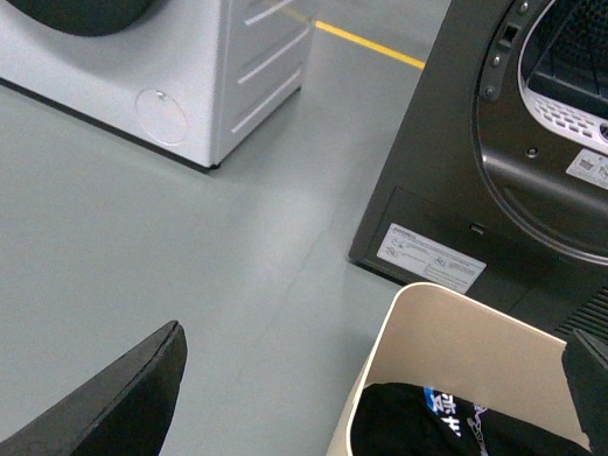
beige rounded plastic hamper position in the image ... (446, 341)
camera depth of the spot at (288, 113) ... 49.2 inches
